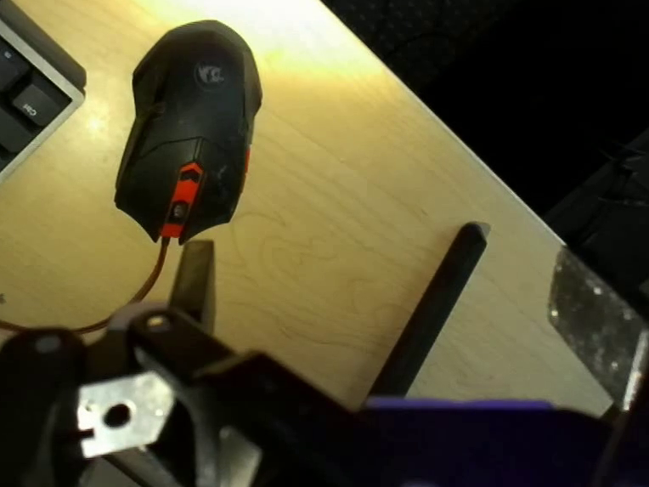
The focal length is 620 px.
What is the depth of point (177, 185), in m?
0.320
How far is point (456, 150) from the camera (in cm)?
39.7
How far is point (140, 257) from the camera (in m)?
0.380
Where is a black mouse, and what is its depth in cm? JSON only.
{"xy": [190, 127], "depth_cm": 31.0}
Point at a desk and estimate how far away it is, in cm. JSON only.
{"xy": [341, 181], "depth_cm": 38.8}
